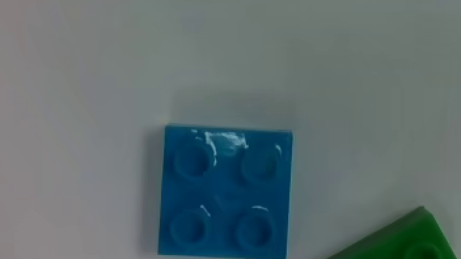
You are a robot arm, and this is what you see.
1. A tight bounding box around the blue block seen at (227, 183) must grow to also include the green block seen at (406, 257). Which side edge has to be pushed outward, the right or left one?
right
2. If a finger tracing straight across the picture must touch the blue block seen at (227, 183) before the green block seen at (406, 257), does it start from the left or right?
left
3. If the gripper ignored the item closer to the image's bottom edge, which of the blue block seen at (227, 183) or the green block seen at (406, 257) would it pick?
the blue block
